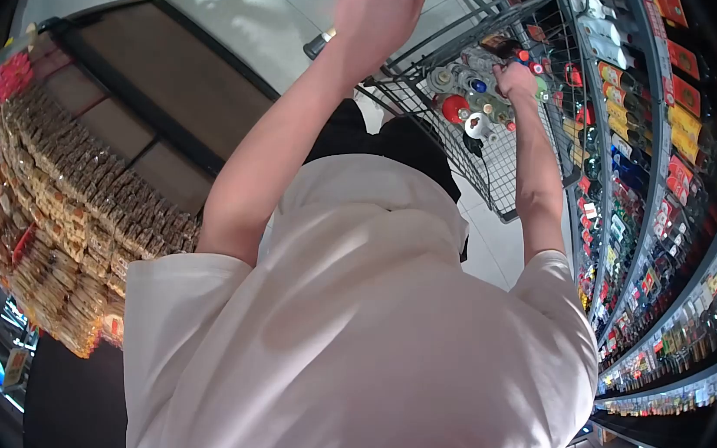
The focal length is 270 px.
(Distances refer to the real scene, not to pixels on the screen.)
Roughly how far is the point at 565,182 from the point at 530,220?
618 mm

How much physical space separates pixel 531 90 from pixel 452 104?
10.13 inches

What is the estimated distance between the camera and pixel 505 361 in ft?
0.60

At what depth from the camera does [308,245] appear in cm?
26.7

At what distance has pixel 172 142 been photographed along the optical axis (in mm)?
605

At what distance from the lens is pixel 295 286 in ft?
0.72

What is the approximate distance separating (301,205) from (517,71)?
537 mm

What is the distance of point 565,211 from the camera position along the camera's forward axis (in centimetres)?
156.8

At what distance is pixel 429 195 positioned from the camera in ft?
1.41

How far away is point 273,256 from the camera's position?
0.813 ft

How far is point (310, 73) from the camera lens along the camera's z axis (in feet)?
0.82

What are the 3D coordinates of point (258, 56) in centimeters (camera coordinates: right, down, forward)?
(-46.4, -79.4, 101.3)

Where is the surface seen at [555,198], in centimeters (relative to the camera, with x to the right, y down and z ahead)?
(29.5, -3.9, 31.8)

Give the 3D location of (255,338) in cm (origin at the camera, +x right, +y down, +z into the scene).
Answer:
(-7.6, 8.5, 17.5)

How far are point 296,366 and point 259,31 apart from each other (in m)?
1.33

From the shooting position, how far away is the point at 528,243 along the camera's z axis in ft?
1.04
